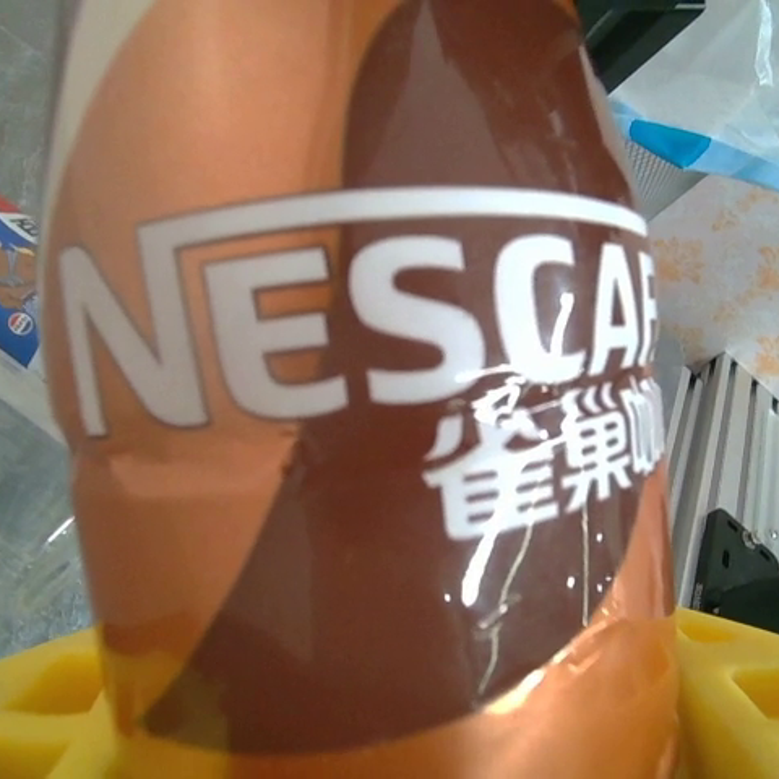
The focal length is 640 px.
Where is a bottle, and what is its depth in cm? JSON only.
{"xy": [351, 301], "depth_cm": 5.2}
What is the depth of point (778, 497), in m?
0.554
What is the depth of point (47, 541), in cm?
24.9
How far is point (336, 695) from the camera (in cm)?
5.0
